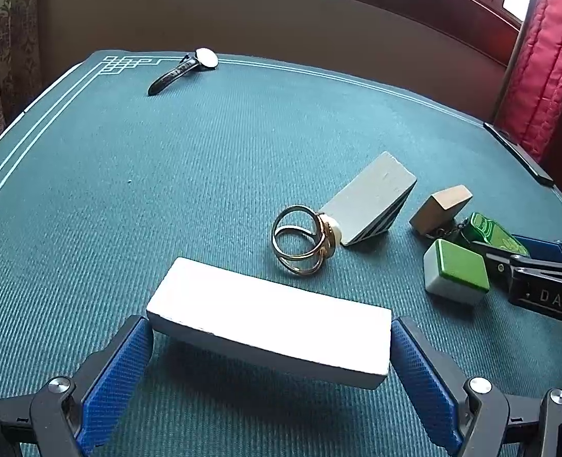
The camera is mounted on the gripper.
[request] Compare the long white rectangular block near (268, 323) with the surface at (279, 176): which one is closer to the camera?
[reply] the long white rectangular block near (268, 323)
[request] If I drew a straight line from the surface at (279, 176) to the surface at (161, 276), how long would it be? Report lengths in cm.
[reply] 10.9 centimetres
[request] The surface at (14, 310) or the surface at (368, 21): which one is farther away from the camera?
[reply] the surface at (368, 21)
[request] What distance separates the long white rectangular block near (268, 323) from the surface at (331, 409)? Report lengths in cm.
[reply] 5.0 centimetres
